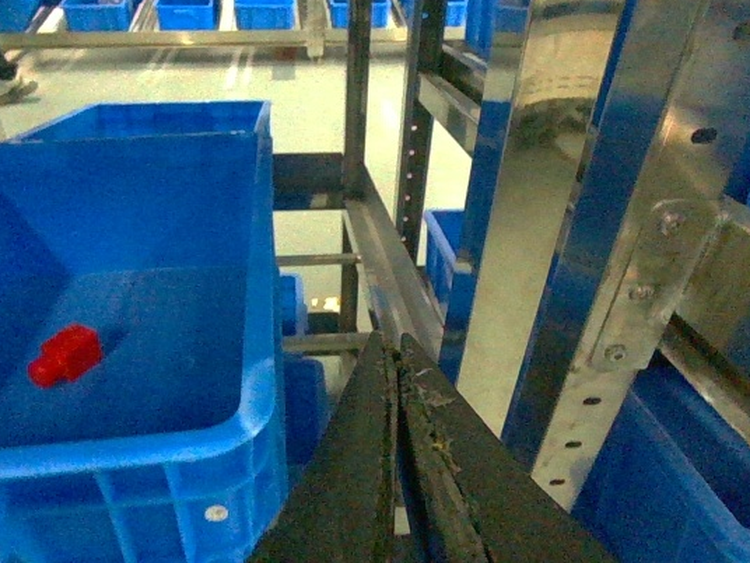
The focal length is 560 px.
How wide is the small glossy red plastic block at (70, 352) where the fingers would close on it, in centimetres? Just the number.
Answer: 4.3
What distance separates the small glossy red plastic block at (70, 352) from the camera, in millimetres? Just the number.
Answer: 496
